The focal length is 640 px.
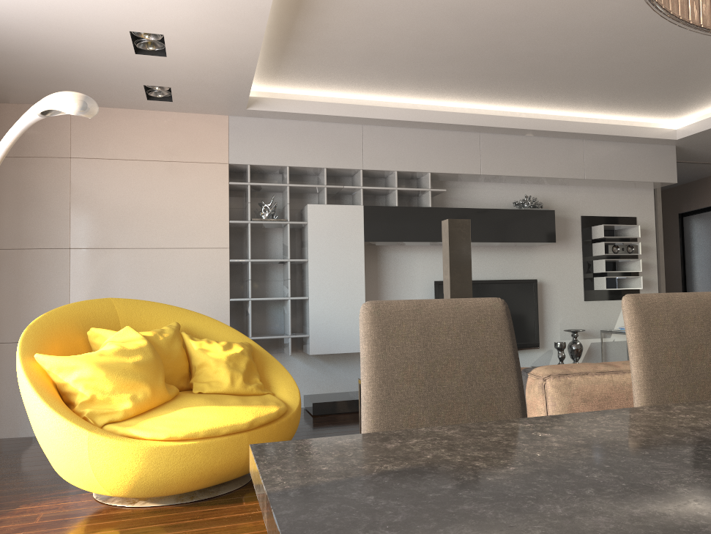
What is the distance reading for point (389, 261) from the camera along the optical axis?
6.12 m

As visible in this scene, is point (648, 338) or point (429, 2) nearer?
point (648, 338)

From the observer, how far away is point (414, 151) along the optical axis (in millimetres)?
5823

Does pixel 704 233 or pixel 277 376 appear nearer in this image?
pixel 277 376

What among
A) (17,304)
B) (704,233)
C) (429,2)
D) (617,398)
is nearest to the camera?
(617,398)

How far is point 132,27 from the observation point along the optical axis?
12.2ft

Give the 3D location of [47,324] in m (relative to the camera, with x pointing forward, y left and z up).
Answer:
(3.52, 1.58, -0.29)

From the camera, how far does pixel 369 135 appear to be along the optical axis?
5732mm

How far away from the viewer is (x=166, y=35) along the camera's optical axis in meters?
3.83

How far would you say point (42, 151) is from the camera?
204 inches

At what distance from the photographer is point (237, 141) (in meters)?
5.47

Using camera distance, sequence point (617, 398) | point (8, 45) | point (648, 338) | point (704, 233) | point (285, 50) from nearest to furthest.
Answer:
point (648, 338)
point (617, 398)
point (8, 45)
point (285, 50)
point (704, 233)

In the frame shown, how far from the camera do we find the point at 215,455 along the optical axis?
3156mm

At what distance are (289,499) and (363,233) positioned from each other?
501cm

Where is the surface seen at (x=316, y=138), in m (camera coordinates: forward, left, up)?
(5.62, 0.33, 1.11)

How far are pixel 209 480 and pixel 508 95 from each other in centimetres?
394

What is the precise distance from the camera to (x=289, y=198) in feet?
19.4

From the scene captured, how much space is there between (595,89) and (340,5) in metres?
2.59

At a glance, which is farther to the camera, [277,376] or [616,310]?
[616,310]

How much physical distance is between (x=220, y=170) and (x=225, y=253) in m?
0.69

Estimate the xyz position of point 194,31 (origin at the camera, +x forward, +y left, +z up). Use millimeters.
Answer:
(3758, 905, 1338)

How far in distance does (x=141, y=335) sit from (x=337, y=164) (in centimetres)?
257

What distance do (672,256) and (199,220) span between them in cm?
713
